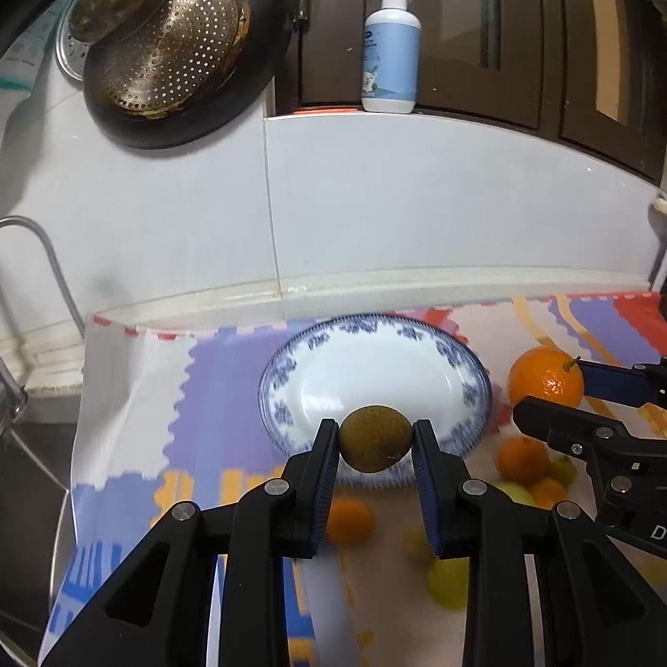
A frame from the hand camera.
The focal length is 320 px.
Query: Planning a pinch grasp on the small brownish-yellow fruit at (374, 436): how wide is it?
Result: 2.6 cm
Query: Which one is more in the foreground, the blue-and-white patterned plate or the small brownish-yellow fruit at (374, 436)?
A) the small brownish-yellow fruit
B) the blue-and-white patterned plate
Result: A
